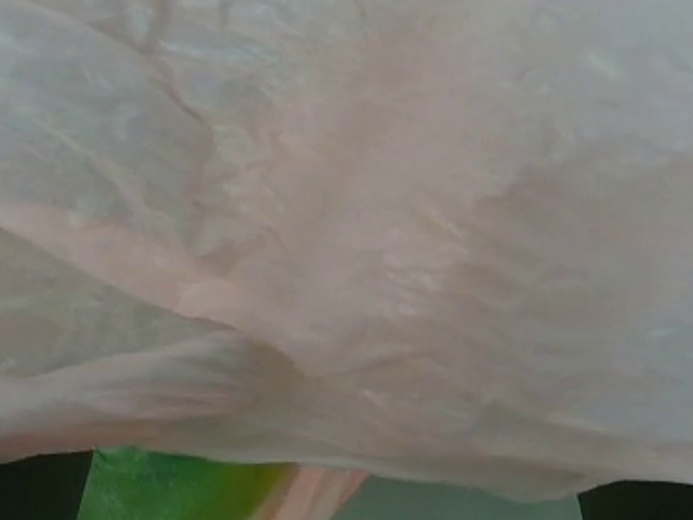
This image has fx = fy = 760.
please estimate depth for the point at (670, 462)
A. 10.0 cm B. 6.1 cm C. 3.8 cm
A
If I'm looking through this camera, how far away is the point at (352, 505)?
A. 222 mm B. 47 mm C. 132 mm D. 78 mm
A
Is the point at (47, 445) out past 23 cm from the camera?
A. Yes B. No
B
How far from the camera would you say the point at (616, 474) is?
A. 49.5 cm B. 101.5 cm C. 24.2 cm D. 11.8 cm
D
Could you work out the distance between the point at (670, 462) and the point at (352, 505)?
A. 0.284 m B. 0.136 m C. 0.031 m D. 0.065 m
B
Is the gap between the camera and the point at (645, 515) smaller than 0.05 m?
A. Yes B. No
B
